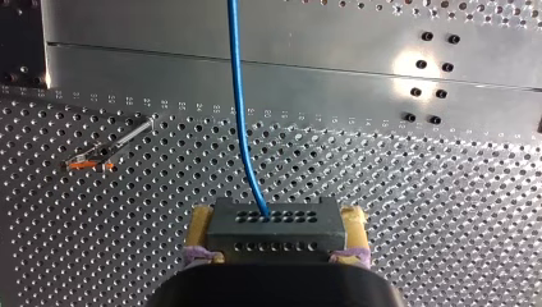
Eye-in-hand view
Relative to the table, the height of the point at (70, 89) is 0.0 cm.
